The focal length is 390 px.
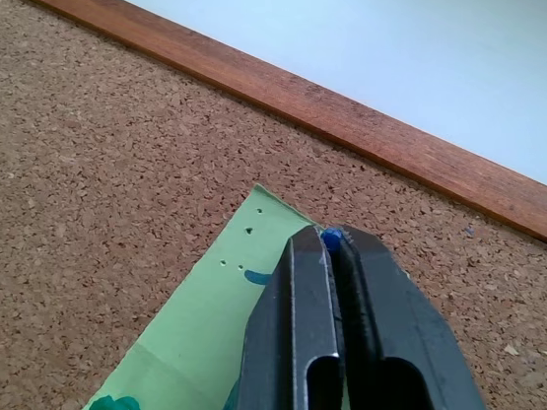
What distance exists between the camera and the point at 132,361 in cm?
9.1

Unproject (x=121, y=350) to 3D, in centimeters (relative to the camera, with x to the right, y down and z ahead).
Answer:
(-3.7, 3.6, 9.3)

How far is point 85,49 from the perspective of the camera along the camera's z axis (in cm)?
14.4

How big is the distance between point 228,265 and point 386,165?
0.06 metres

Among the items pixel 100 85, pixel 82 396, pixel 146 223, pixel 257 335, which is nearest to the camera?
pixel 257 335

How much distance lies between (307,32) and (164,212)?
3.94 inches

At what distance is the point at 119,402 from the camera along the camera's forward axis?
8.5 cm

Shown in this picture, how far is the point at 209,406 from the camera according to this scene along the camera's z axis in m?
0.09

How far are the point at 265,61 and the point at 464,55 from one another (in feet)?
0.28

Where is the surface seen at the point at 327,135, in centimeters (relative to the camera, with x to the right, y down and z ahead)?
(1.8, -2.4, 13.3)

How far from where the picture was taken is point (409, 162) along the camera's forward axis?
0.13 m

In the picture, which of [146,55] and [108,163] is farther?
[146,55]

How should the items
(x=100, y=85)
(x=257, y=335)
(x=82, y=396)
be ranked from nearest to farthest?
(x=257, y=335), (x=82, y=396), (x=100, y=85)

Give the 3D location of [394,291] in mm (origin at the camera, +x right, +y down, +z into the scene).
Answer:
(21, 15, 69)

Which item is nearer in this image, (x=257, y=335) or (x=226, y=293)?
(x=257, y=335)

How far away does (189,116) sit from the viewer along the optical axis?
5.21 inches

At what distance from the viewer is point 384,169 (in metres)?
0.13

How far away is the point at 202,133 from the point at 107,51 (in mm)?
54

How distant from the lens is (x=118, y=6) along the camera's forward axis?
6.13 inches

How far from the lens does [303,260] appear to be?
80 millimetres

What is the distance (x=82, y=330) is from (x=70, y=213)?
3.5 cm

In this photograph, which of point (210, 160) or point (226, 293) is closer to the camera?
point (226, 293)

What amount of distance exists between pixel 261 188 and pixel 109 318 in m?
0.06
